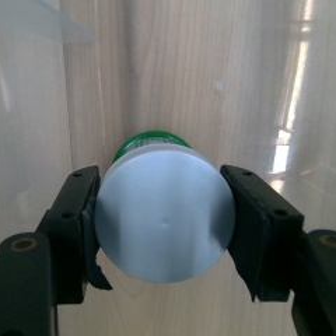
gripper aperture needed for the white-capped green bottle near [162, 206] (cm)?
4.0 centimetres
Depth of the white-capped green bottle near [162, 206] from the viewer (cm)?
8.4 centimetres
